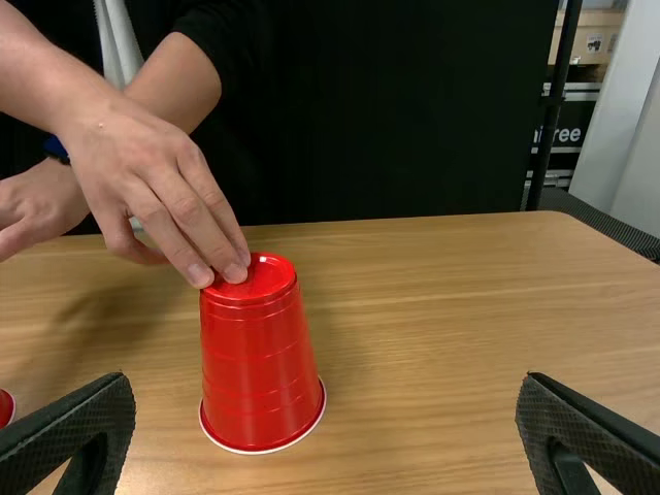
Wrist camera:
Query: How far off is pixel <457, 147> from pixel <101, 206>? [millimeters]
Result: about 764 millimeters
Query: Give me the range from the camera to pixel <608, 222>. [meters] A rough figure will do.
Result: about 1.65 meters
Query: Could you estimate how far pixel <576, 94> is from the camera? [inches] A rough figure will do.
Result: about 78 inches
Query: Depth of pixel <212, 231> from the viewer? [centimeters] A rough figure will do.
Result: about 25 centimeters
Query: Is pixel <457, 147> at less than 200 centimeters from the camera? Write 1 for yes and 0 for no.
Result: 1
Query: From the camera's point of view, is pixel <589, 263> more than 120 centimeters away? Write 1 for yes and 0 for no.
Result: 0
